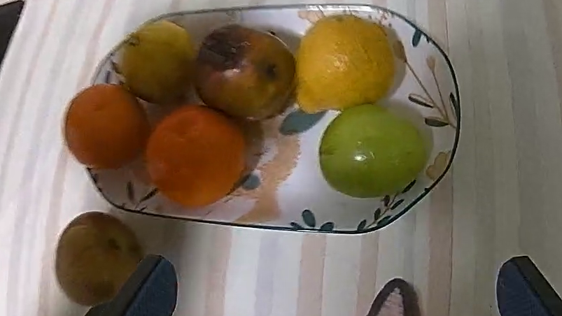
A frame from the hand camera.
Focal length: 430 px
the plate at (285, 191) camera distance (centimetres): 27.7
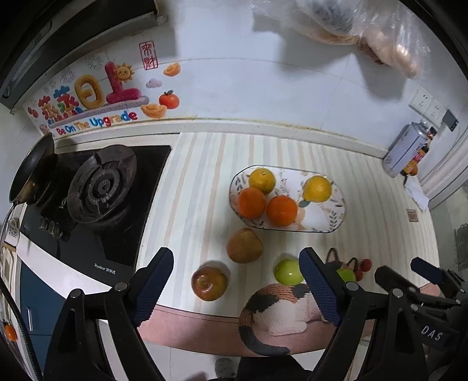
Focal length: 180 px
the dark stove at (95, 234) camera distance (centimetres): 34.4
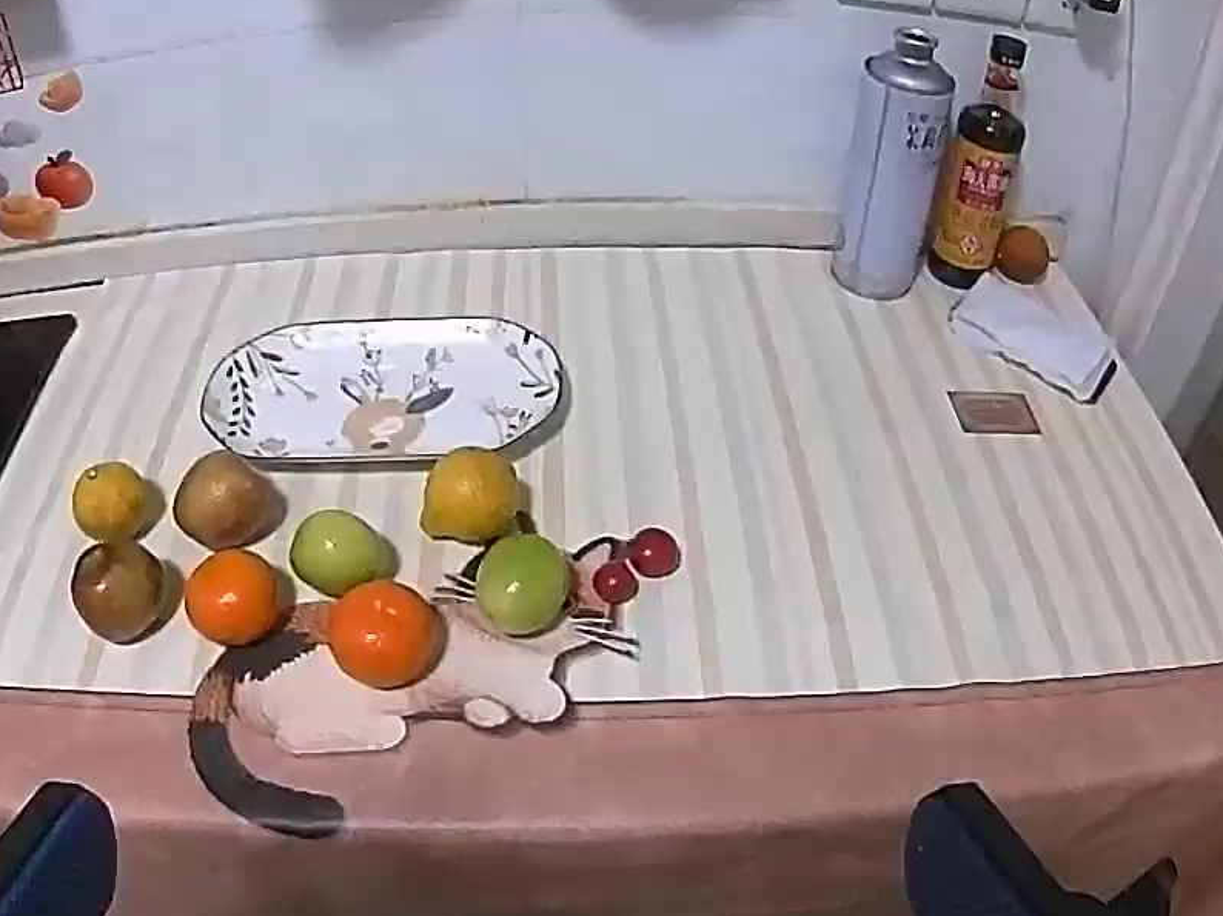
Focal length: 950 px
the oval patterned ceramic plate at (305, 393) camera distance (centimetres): 73.9
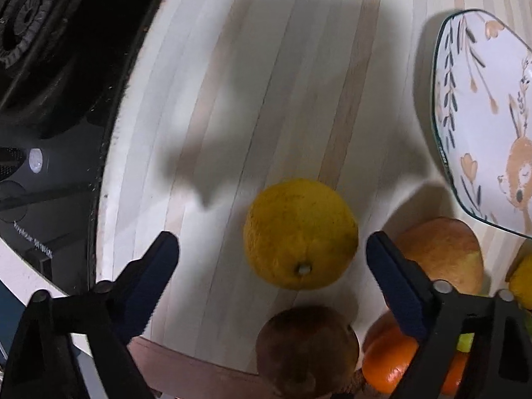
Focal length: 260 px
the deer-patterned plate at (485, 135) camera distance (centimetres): 13.7
